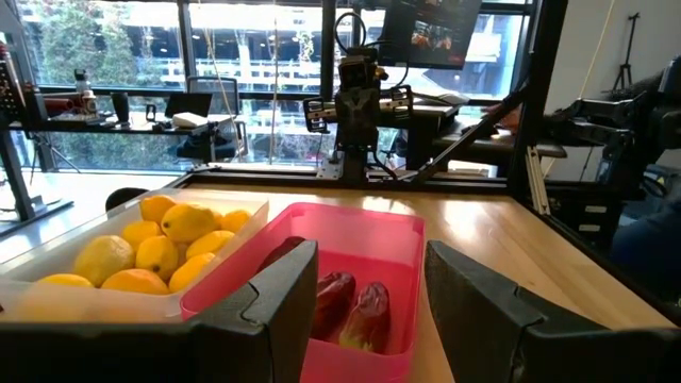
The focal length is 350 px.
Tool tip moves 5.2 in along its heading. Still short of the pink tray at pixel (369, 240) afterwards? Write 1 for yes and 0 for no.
1
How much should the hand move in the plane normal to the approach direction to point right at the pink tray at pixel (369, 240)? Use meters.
The alignment correction needed for the pink tray at pixel (369, 240) in gripper coordinates is 0.024 m right and 0.164 m down.
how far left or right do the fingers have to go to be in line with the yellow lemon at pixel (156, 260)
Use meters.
0.221 m left to line up with the yellow lemon at pixel (156, 260).
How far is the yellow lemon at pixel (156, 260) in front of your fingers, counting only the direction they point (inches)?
That'd be 9.4 in.
